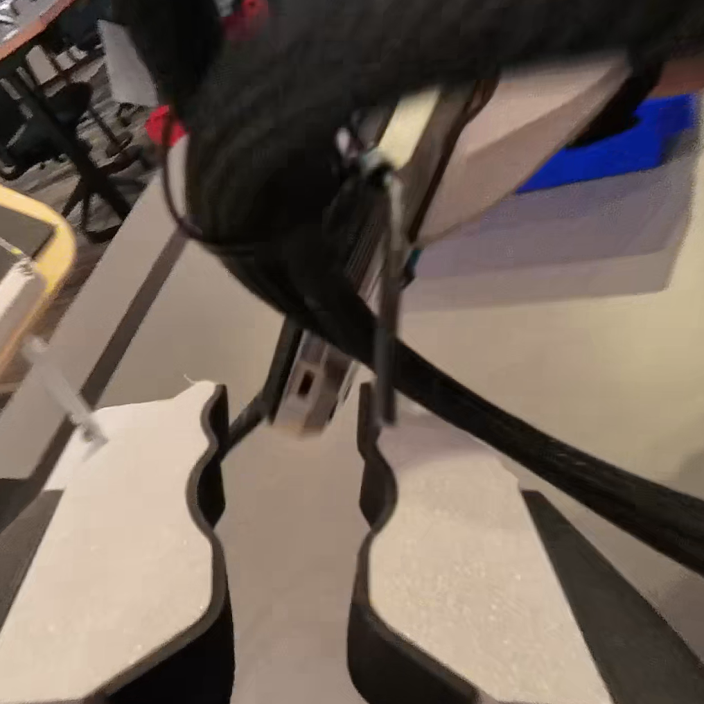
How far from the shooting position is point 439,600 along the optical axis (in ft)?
0.233

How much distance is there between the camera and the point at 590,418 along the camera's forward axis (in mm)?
331

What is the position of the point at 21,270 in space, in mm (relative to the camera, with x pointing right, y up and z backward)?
(-231, 52, -376)

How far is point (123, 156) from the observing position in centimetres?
352.7

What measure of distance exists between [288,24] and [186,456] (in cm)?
6.5

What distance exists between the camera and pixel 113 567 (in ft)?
0.233

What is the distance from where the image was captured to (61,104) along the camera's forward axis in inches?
107.48

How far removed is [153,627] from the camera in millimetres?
63

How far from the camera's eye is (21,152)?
2686mm

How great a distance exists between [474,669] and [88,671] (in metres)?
0.045

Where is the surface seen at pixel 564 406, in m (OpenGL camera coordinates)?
(0.122, -0.037, -0.343)

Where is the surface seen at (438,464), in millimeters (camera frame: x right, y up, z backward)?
(15, -21, -98)

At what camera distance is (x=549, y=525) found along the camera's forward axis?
0.086 metres

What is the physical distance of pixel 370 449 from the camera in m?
0.104
